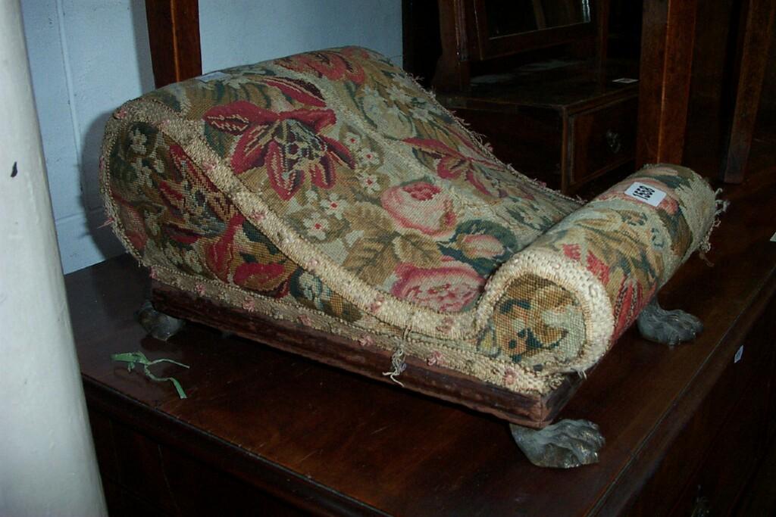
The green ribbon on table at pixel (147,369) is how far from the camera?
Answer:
104.9 centimetres.
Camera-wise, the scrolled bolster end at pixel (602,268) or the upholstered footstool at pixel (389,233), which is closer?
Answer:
The scrolled bolster end.
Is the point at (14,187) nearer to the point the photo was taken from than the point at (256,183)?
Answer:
Yes.
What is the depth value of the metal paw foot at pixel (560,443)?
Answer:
90.3 centimetres.
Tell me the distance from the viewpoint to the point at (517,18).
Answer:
151.2 centimetres.
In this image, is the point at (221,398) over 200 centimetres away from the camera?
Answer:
No.
